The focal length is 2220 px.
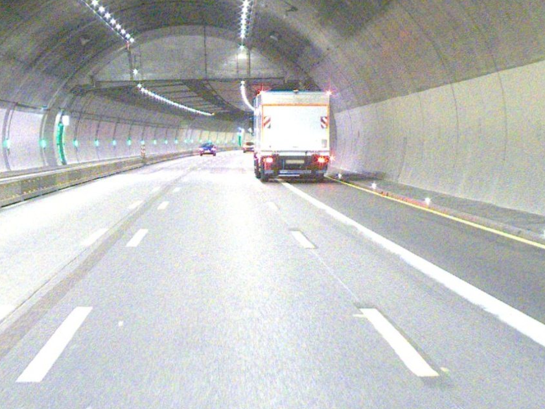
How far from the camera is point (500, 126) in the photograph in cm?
5455

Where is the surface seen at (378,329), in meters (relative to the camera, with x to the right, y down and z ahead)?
(0.88, 1.03, 18.41)

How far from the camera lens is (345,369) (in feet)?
49.9

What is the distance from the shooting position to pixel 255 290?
23256 mm

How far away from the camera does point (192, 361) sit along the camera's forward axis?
15612 millimetres

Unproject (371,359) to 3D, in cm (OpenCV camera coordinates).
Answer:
(70, 109, 1587)

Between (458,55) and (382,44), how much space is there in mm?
18983

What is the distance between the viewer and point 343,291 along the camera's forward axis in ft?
75.9

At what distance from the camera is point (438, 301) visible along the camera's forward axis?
21.7 meters

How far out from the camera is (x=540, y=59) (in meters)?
45.5

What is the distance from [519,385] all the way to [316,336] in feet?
12.4

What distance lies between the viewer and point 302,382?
47.6 ft

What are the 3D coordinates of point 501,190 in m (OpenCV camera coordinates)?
(5.37, -0.34, 52.24)

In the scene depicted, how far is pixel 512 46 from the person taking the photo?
49.0m
